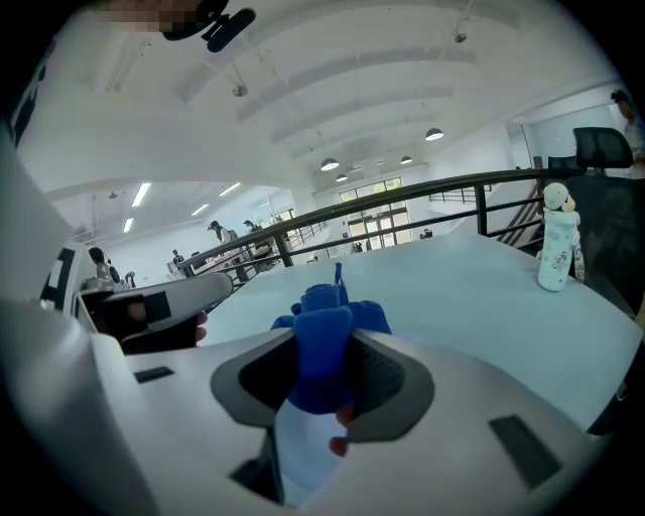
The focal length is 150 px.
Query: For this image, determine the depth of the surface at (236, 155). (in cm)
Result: 277 centimetres
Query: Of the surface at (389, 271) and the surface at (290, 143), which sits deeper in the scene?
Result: The surface at (290, 143)
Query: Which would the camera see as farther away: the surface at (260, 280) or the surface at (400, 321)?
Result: The surface at (260, 280)
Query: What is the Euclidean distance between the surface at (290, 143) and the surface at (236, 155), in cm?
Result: 237 centimetres
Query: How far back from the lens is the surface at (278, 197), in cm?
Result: 537 centimetres
